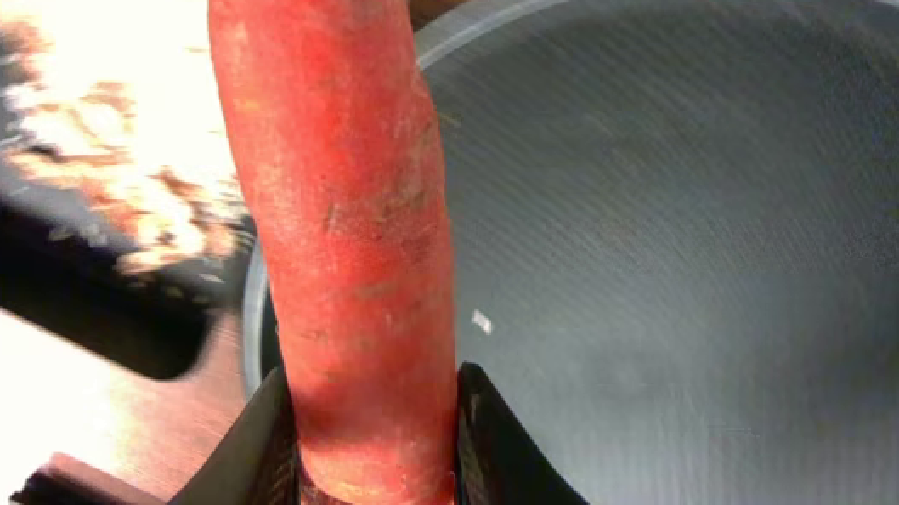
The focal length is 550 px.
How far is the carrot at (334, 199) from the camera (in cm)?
7.6
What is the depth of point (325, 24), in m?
0.065
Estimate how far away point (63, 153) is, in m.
0.265
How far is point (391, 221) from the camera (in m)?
0.073
